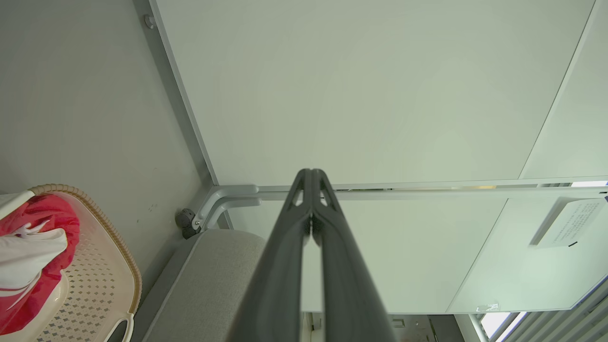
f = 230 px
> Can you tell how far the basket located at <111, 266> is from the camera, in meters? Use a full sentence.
Looking through the camera, the basket located at <111, 266> is about 0.418 m away.
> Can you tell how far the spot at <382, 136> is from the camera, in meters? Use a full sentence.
Looking through the camera, the spot at <382, 136> is about 0.775 m away.
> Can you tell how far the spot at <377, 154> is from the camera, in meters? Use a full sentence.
Looking through the camera, the spot at <377, 154> is about 0.815 m away.
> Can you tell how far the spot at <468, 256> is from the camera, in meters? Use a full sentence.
Looking through the camera, the spot at <468, 256> is about 1.093 m away.
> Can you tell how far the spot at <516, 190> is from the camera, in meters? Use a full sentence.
Looking through the camera, the spot at <516, 190> is about 0.864 m away.
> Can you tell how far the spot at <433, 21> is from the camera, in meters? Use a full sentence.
Looking through the camera, the spot at <433, 21> is about 0.578 m away.
